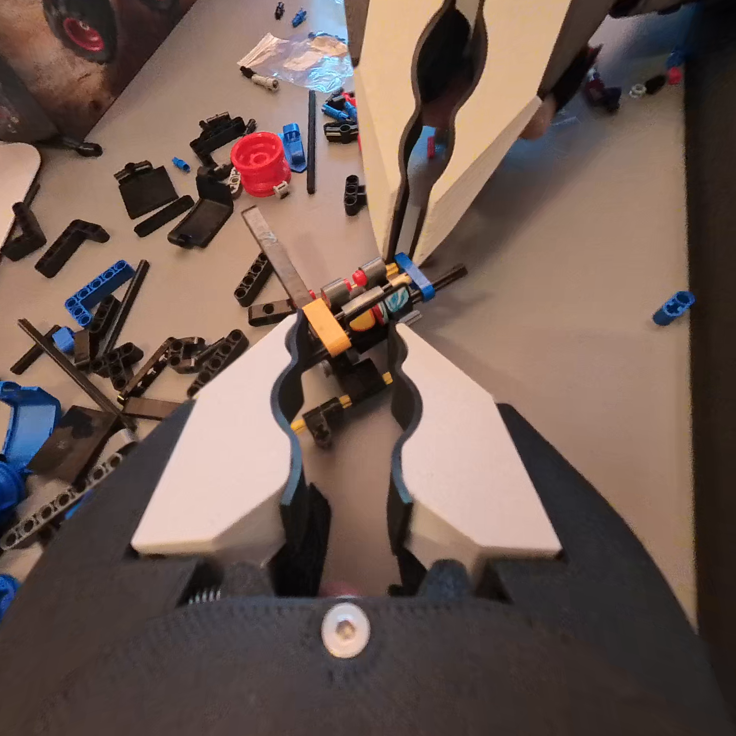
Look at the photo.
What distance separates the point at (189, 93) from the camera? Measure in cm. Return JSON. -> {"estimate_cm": 27.9}
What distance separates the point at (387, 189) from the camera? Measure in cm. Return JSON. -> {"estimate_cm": 13.4}
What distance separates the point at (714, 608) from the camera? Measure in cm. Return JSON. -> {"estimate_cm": 12.9}
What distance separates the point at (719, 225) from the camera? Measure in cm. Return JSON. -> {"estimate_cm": 17.8}
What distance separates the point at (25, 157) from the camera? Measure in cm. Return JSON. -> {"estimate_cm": 26.0}
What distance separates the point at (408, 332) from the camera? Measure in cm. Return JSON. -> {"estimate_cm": 12.1}
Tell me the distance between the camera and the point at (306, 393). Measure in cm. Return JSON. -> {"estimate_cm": 17.6}
